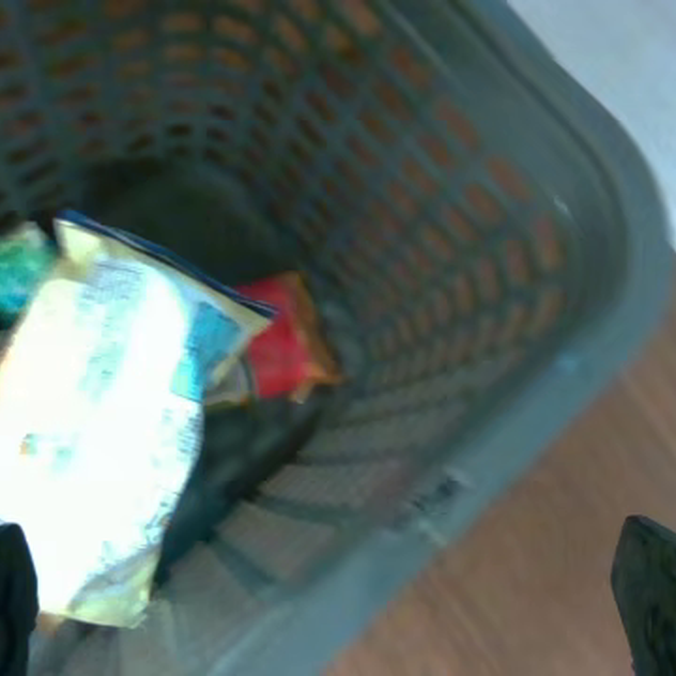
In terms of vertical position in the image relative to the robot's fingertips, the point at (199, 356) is further up.
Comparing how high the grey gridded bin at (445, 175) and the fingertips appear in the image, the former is higher.
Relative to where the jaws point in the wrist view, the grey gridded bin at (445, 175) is 1.1 cm up.
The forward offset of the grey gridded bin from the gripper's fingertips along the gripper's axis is 24.0 cm.
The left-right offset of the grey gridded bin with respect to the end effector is 5.9 cm right.
